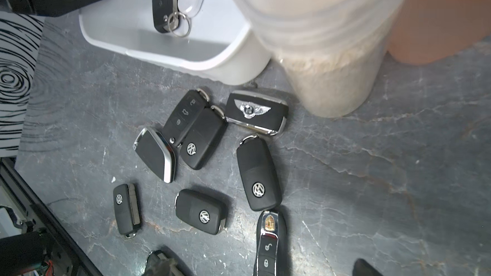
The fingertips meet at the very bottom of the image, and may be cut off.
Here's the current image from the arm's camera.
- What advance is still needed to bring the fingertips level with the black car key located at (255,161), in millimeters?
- Something like 96 mm.
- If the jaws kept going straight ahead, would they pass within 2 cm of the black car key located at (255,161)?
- yep
